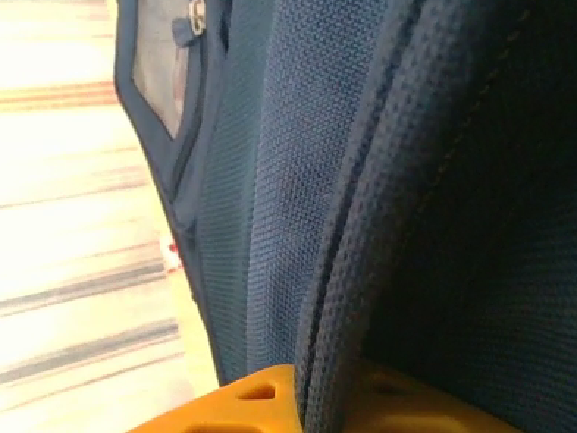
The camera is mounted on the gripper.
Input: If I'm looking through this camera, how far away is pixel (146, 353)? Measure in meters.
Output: About 0.708 meters
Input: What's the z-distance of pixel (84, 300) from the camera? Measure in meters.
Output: About 0.685 meters
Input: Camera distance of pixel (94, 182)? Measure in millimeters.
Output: About 702 millimeters
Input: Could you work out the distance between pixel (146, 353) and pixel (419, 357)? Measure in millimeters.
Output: About 671 millimeters
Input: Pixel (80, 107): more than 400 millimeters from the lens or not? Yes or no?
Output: Yes
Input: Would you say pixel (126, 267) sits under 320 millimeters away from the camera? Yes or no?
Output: No
